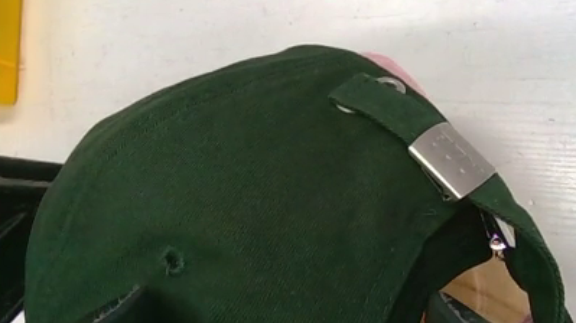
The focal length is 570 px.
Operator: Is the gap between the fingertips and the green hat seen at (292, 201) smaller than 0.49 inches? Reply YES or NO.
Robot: NO.
